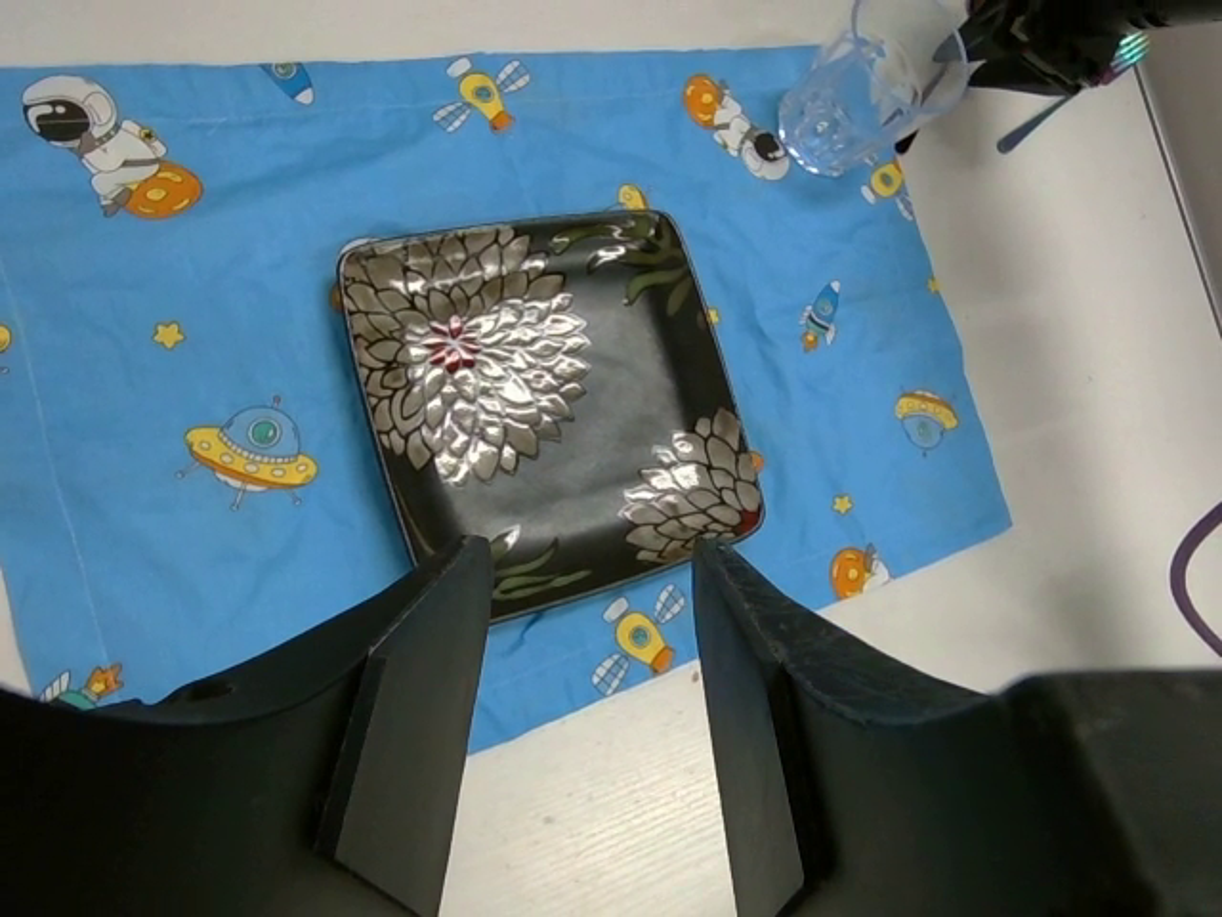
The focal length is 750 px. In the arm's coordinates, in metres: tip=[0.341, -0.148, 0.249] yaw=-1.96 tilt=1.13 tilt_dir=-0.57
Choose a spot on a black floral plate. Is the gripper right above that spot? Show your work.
Black floral plate: at (554, 419)
Spot straight below the gripper: (433, 597)
Error right in the image ≈ 0.058 m
Error up in the image ≈ 0.094 m
Image right, in the arm's axes = (cos(yaw), sin(yaw)) = (cos(-1.96), sin(-1.96)) = (-0.379, -0.925)
Image up, in the arm's axes = (-sin(yaw), cos(yaw)) = (0.925, -0.379)
Move = error right × image right + error up × image up = 0.058 × (-0.379, -0.925) + 0.094 × (0.925, -0.379) = (0.065, -0.089) m
Target = tip + move = (0.341, -0.148) + (0.065, -0.089) = (0.406, -0.237) m
Distance to move = √(0.065² + (-0.089)²) = 0.110 m
Lined up (within 0.02 m)? 0.110 ≥ 0.02, so no
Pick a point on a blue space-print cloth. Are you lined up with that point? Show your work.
Blue space-print cloth: at (184, 201)
Spot straight below the gripper: (433, 597)
Error right in the image ≈ -0.127 m
Error up in the image ≈ 0.183 m
Image right, in the arm's axes = (cos(yaw), sin(yaw)) = (cos(-1.96), sin(-1.96)) = (-0.379, -0.925)
Image up, in the arm's axes = (-sin(yaw), cos(yaw)) = (0.925, -0.379)
Move = error right × image right + error up × image up = -0.127 × (-0.379, -0.925) + 0.183 × (0.925, -0.379) = (0.217, 0.048) m
Target = tip + move = (0.341, -0.148) + (0.217, 0.048) = (0.558, -0.100) m
Distance to move = √(0.217² + 0.048²) = 0.222 m
Lined up (within 0.02 m)? 0.222 ≥ 0.02, so no
